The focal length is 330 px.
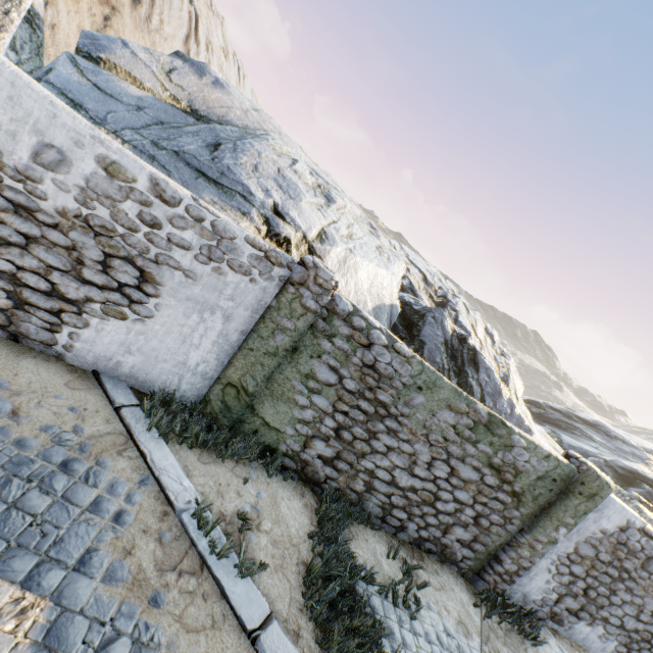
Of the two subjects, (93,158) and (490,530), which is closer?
(93,158)

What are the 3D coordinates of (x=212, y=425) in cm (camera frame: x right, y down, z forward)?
(-181, 158, 520)

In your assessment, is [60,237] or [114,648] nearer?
[114,648]

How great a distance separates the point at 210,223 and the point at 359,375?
3174 millimetres

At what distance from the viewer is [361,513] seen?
18.7ft

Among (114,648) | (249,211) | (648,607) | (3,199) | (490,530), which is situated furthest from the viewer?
(648,607)

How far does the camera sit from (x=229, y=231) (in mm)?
4500

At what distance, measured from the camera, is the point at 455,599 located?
5.72 metres

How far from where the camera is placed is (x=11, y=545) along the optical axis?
2.67 meters

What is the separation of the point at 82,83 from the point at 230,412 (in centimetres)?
641

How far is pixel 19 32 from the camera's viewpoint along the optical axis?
7773 millimetres

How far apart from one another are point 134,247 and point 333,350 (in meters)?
3.12

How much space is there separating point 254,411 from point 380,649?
3381 millimetres

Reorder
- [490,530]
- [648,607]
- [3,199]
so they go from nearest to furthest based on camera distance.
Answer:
[3,199] < [490,530] < [648,607]

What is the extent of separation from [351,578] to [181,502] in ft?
8.23

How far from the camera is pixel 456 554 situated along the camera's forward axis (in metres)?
6.34

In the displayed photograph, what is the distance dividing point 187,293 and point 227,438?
7.77 feet

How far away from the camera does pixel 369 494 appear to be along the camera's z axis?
5.89 meters

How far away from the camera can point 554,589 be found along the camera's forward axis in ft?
21.9

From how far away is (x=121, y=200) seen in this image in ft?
13.3

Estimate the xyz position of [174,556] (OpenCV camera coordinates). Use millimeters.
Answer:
(-1575, 2392, 3395)

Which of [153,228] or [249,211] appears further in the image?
[249,211]

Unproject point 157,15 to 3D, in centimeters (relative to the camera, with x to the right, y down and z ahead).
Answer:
(-1202, -2212, 2325)
